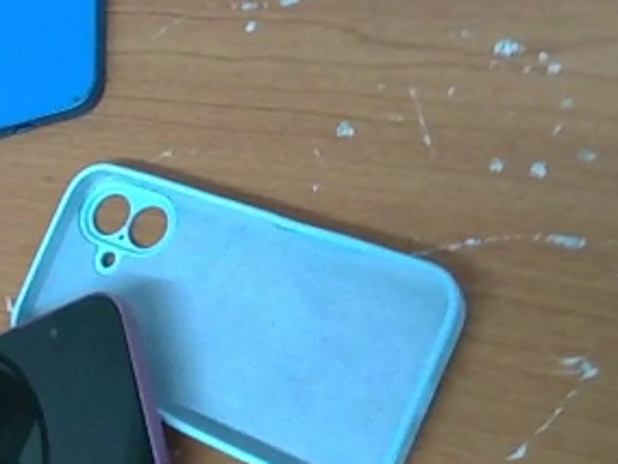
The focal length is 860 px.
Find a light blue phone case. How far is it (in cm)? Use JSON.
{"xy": [299, 340], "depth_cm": 27.0}
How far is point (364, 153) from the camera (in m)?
0.281
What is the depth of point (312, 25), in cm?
30.1
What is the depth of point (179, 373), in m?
0.286
